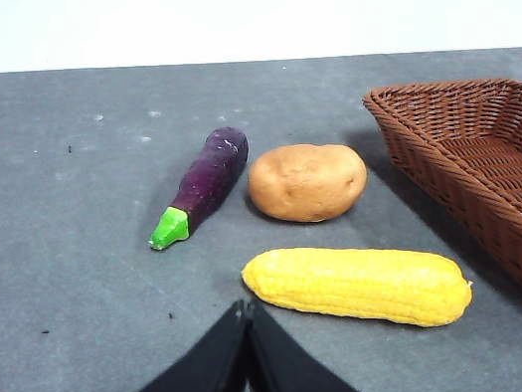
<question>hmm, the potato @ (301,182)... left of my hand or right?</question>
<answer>Right</answer>
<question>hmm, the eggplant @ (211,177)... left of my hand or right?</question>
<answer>Left</answer>
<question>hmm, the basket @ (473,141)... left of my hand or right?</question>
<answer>Right</answer>
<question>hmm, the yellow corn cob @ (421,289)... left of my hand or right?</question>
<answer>Right</answer>
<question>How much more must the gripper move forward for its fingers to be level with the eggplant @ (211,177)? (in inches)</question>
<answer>Approx. 9.3 in</answer>
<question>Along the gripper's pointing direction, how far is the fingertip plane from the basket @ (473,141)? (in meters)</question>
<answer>Approx. 0.362 m</answer>
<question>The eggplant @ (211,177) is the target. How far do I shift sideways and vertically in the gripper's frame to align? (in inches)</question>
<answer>Left 1.1 in, down 0.8 in</answer>
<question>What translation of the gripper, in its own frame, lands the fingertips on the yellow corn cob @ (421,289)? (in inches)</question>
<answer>Right 3.9 in, down 2.1 in, forward 4.3 in</answer>
